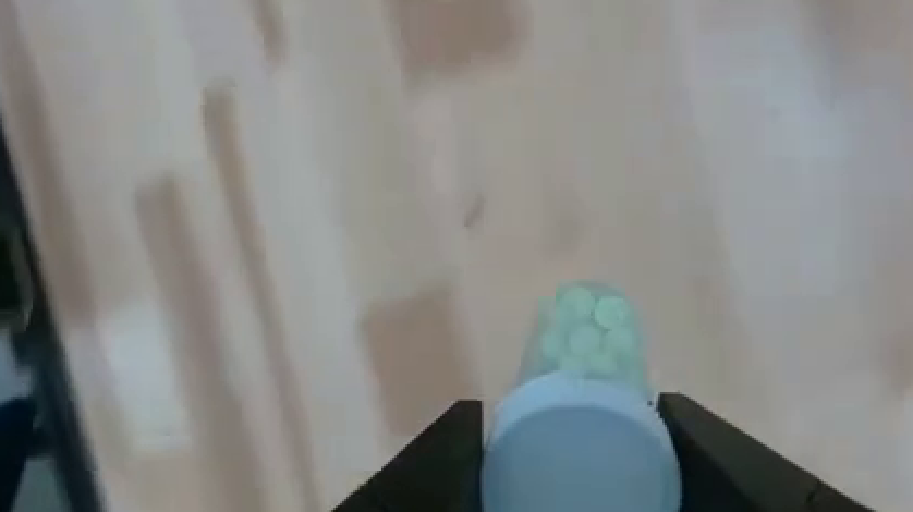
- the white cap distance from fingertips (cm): 2.1
